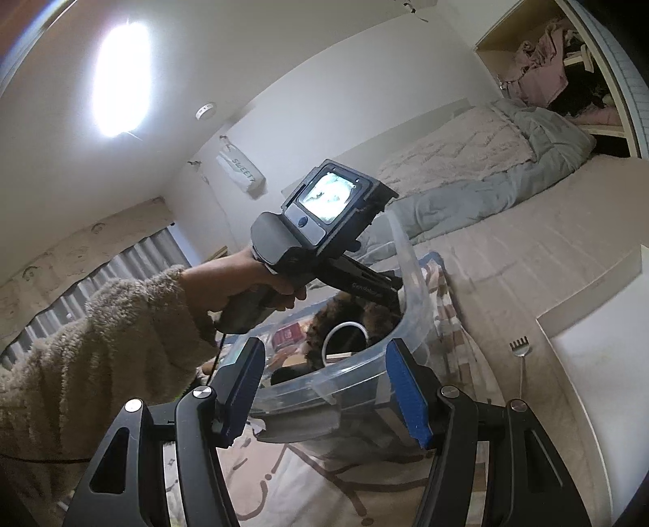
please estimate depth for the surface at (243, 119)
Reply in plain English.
Somewhere near 1167 mm.
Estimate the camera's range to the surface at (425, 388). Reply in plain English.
The surface at (425, 388) sits about 81 mm away.
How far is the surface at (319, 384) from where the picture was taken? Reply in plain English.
Depth: 163 mm.
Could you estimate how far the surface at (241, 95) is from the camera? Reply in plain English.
Approximately 982 mm.
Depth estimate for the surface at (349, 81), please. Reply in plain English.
Roughly 982 mm.
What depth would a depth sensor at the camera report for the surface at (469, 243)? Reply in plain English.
That's 590 mm.
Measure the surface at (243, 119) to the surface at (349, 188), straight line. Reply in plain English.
Around 1367 mm, point to point.
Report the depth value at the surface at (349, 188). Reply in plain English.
209 mm, roughly.
